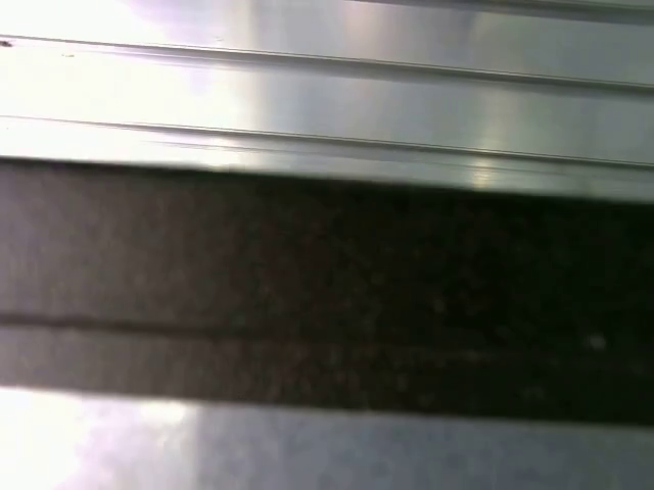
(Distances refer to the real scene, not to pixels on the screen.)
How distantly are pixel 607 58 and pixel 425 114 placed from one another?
0.09m

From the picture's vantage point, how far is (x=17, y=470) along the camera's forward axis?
0.543 feet

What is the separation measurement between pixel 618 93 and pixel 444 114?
8.8 cm

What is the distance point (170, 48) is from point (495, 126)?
0.550ft

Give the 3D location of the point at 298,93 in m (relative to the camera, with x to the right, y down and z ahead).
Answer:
(-0.014, -0.079, 0.202)

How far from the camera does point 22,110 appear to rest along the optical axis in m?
0.20

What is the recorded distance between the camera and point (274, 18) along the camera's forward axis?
197 millimetres

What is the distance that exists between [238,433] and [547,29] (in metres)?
0.24

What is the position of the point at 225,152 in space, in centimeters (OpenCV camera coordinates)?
(-5.1, -4.9, 20.2)

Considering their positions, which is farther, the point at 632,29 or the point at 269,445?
the point at 632,29

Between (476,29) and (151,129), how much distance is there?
0.17 meters

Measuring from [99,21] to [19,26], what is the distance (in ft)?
0.13

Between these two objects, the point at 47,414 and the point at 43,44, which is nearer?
the point at 47,414

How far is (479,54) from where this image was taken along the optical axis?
20.0 cm

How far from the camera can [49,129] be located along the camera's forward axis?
0.662 ft

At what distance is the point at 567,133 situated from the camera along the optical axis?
0.668 ft

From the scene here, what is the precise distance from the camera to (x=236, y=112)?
0.20 meters

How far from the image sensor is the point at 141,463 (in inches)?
6.53

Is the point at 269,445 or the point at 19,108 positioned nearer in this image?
the point at 269,445

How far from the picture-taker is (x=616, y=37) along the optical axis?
19.9 cm

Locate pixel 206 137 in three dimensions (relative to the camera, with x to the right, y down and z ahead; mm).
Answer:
(-62, -58, 207)
